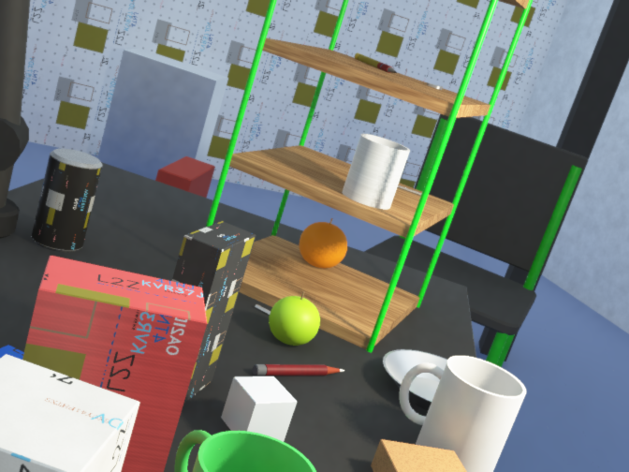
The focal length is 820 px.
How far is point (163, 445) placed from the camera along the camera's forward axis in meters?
0.546

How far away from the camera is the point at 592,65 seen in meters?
2.762

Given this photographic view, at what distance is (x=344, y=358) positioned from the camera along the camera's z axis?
101.6 centimetres

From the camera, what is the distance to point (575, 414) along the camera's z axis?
2.741 metres

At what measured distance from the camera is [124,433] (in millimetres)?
371

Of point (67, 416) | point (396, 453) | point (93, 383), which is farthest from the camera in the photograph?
point (396, 453)

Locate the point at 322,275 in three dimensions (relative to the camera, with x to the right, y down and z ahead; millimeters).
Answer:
(12, 61, 1243)

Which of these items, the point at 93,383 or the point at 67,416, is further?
the point at 93,383

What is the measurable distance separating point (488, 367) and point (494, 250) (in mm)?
1458

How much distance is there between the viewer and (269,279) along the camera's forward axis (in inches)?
45.46

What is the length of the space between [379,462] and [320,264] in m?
0.511

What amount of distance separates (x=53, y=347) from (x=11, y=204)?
615mm

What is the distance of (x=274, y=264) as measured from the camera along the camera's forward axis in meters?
1.224

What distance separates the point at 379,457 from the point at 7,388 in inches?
18.96

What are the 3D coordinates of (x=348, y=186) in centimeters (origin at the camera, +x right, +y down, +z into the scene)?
(4.5, -6.4, 106.3)

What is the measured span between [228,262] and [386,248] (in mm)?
1466

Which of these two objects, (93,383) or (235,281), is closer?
(93,383)

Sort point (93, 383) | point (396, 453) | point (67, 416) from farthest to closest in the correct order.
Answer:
point (396, 453), point (93, 383), point (67, 416)

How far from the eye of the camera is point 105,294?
0.516 metres

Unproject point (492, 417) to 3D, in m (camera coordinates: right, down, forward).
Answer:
(0.175, 0.177, 0.797)

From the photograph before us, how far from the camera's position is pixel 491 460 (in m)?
0.820

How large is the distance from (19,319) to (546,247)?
1660 millimetres
